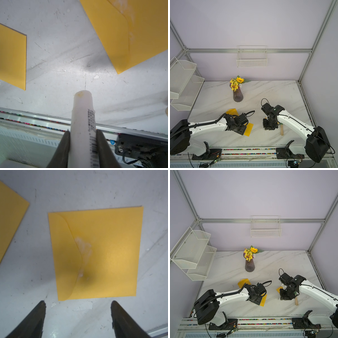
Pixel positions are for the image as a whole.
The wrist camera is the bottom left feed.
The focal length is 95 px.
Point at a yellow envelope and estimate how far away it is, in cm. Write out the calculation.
Position in the image: (95, 254)
Endpoints: (95, 209), (101, 297)
Span in pixels = sqrt((101 - 95)^2 + (297 - 209)^2) = 88 px
Real span ≈ 11.0 cm
Depth = focal length * real span / span in pixels = 95 * 11.0 / 88 = 11.9 cm
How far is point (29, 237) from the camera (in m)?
0.118
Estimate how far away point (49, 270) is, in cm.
12.7
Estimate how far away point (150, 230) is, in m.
0.114
